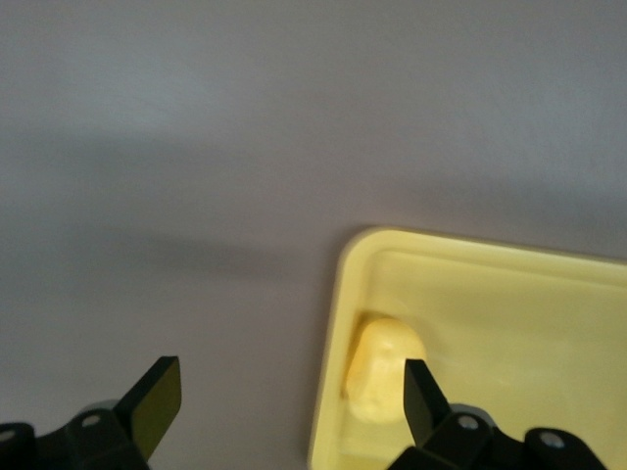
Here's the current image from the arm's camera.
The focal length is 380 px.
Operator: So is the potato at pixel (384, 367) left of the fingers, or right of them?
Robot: right
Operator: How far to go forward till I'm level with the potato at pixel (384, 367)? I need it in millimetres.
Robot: 127
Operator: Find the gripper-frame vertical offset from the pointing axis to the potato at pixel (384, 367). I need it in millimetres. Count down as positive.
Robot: 49
